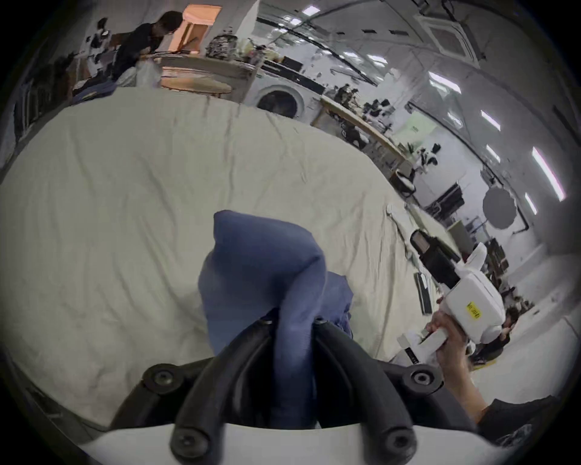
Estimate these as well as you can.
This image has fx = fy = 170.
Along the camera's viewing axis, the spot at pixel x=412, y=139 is 372.4 cm out.
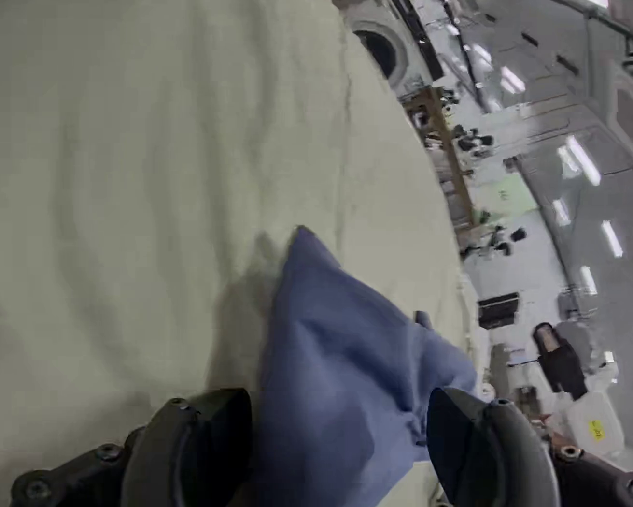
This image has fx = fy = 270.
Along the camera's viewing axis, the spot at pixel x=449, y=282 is 70.9 cm out.
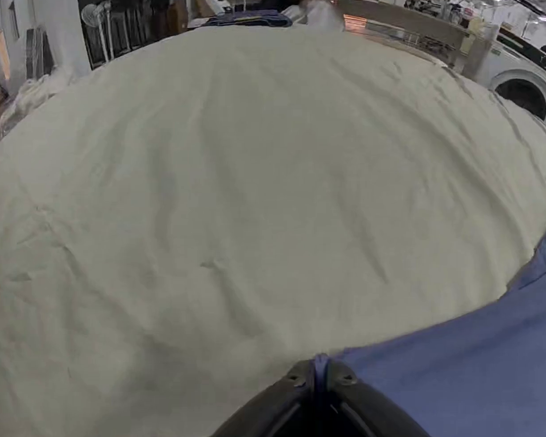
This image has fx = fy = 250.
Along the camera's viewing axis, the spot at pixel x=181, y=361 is 12.5 cm out.
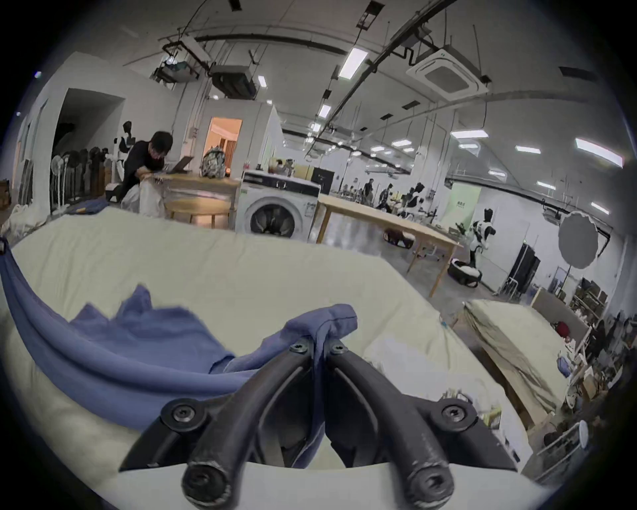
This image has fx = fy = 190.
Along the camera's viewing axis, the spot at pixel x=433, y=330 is 51.7 cm out.
